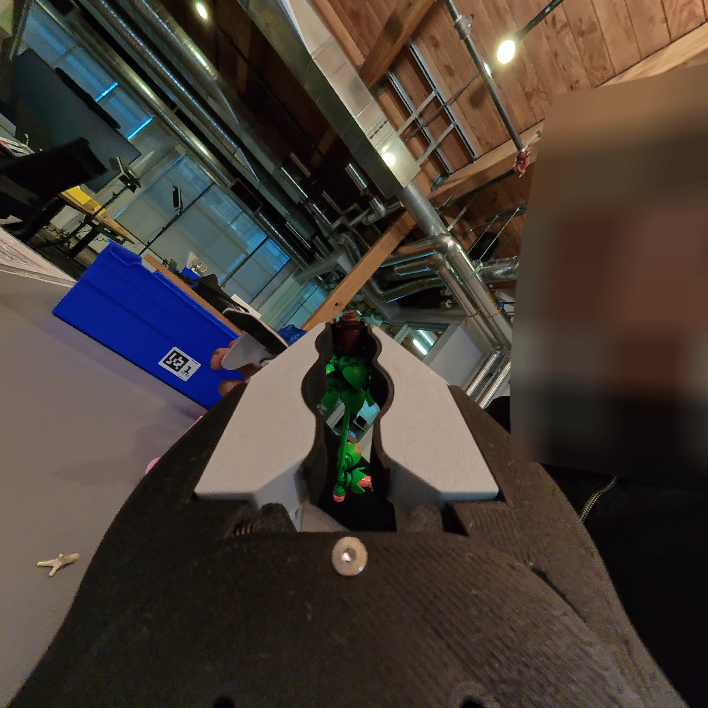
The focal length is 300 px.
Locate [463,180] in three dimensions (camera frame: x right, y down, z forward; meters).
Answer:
(1.010, -1.602, 2.743)

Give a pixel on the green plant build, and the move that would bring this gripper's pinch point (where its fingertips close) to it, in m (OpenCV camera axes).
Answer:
[347, 387], offset (-0.003, 0.030, -0.015)

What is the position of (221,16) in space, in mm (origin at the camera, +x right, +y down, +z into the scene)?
(-1548, -3938, 3469)

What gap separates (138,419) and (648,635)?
1.390 feet

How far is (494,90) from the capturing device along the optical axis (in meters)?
1.84

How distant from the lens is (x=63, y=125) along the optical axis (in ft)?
14.36

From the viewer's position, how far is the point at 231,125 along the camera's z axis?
4.16m

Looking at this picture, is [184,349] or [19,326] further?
[184,349]

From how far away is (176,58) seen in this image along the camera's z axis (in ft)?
12.49

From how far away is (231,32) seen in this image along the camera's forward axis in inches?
137.60

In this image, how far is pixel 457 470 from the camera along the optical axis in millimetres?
68

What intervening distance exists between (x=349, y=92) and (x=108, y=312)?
111.52 inches

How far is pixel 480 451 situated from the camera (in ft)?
0.24

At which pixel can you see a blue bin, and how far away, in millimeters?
[141,318], 362 millimeters

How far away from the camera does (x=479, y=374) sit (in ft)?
11.01

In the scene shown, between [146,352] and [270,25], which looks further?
[270,25]

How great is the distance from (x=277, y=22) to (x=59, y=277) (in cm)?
282.6

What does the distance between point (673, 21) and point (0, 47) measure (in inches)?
111.67

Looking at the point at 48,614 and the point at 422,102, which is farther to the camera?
the point at 422,102
